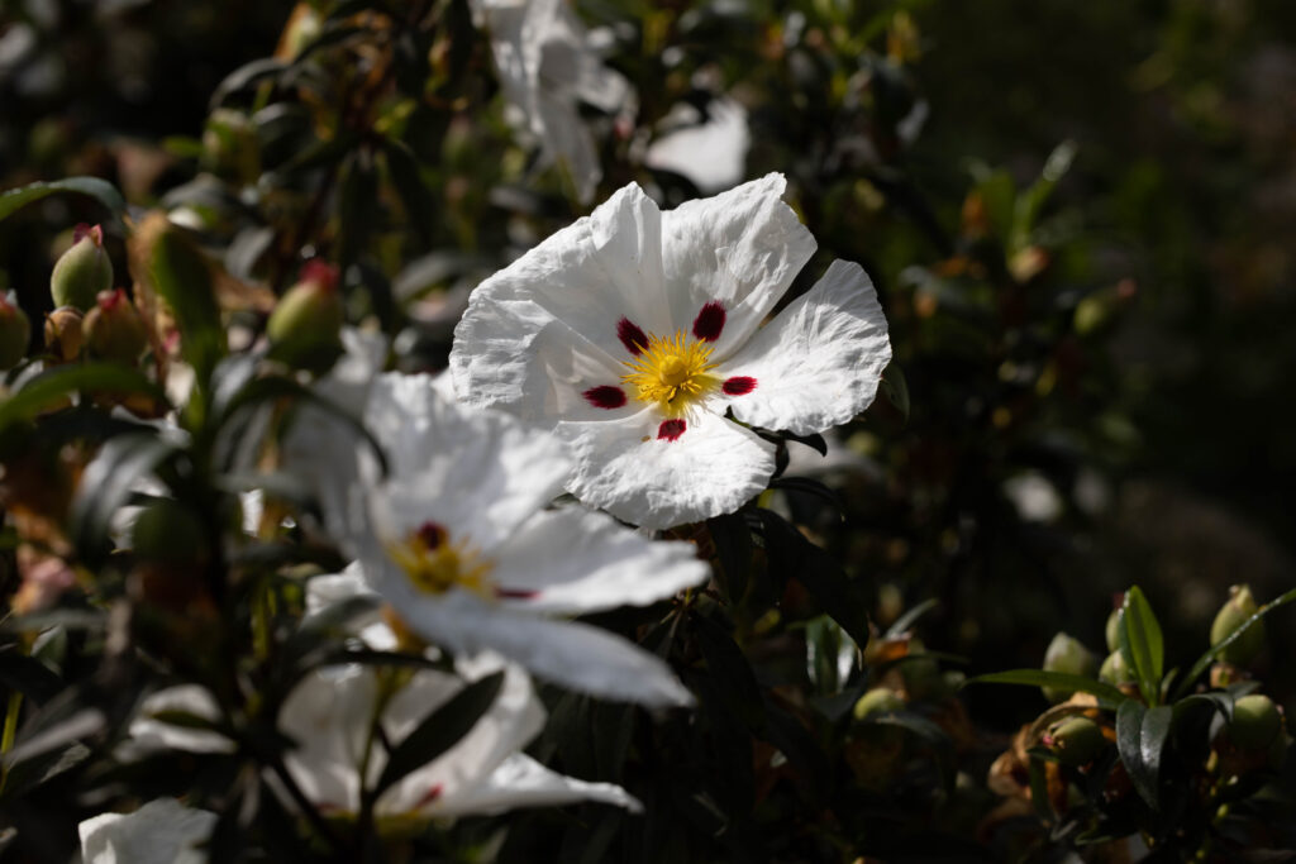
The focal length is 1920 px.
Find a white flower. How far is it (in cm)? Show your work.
Position in the image: (671, 348)
Opposite edges: (449, 364), (885, 333)
Apparent span = sqrt((885 - 449)^2 + (364 - 333)^2) = 437 px
Real span ≈ 7.5 cm
Depth = focal length * real span / apparent span = 1920 * 7.5 / 437 = 33.0 cm
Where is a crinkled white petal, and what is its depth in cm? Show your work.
Position in the image: (535, 644)
Opposite edges: (375, 585), (691, 696)
Apparent span = sqrt((691 - 375)^2 + (696 - 585)^2) = 335 px
Real span ≈ 4.4 cm
Depth = focal length * real span / apparent span = 1920 * 4.4 / 335 = 25.2 cm
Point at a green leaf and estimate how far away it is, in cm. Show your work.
Position in the image: (1056, 682)
Opposite edges: (968, 679), (1128, 697)
Apparent span = sqrt((1128 - 968)^2 + (697 - 679)^2) = 161 px
Real span ≈ 2.8 cm
Depth = focal length * real span / apparent span = 1920 * 2.8 / 161 = 33.4 cm
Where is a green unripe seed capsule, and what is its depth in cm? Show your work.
Position in the image: (309, 321)
Opposite edges: (299, 368), (322, 263)
Apparent span = sqrt((322 - 299)^2 + (368 - 263)^2) = 107 px
Real span ≈ 1.5 cm
Depth = focal length * real span / apparent span = 1920 * 1.5 / 107 = 26.9 cm
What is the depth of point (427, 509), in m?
0.276
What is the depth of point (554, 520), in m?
0.282
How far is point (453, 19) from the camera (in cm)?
42.3
